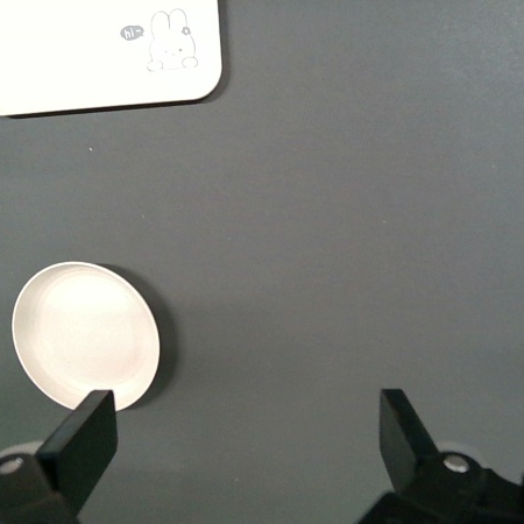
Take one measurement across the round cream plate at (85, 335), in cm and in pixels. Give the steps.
Real span ≈ 19.2 cm
Edge pixels: (12, 332), (159, 339)
Apparent span = sqrt((159 - 12)^2 + (339 - 332)^2) = 147 px
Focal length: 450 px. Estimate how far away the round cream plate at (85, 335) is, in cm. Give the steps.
Distance from the camera = focal length * real span / apparent span = 450 * 19.2 / 147 = 58.8 cm
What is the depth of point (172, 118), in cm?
51.3
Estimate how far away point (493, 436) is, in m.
0.519
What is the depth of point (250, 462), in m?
0.577
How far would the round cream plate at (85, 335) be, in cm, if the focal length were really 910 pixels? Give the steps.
Distance from the camera = focal length * real span / apparent span = 910 * 19.2 / 147 = 118.9 cm
